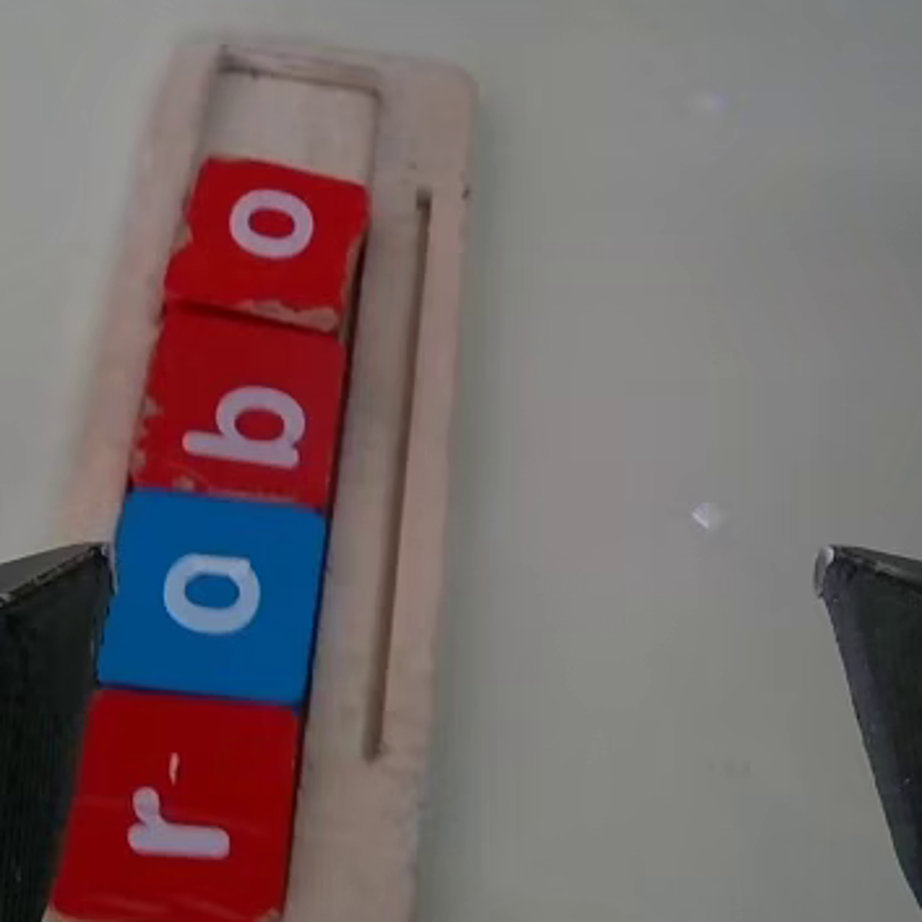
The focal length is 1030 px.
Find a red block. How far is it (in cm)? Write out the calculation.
Pixel: (274, 243)
Edge pixels: (186, 227), (354, 260)
Size in the image = sqrt((354 - 186)^2 + (260 - 227)^2) = 171 px
Real size: about 3.0 cm
Depth = focal length * real size / size in the image = 1030 * 3.0 / 171 = 18.1 cm
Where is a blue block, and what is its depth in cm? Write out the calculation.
Pixel: (214, 574)
Edge pixels: (200, 694), (224, 497)
Size in the image = sqrt((224 - 200)^2 + (694 - 497)^2) = 198 px
Real size: about 3.1 cm
Depth = focal length * real size / size in the image = 1030 * 3.1 / 198 = 16.1 cm
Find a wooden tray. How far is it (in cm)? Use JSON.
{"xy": [384, 123], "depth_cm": 19.8}
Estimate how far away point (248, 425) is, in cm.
16.6
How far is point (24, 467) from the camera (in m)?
0.166
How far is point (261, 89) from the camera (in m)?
0.202
